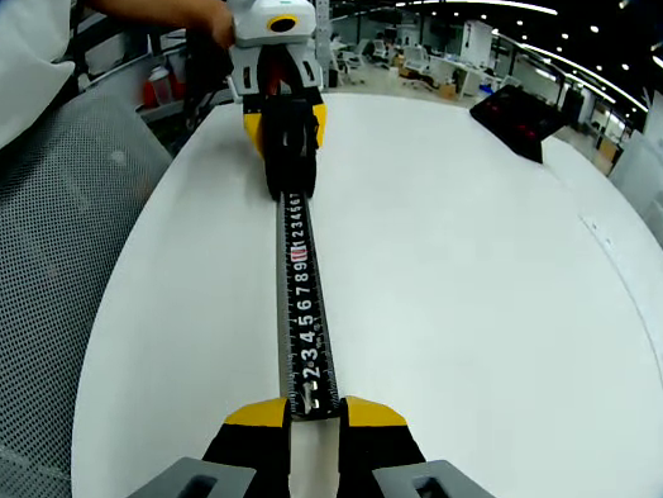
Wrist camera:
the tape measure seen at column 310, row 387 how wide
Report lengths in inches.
roughly 1.0in
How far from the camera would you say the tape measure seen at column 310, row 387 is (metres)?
roughly 0.117m
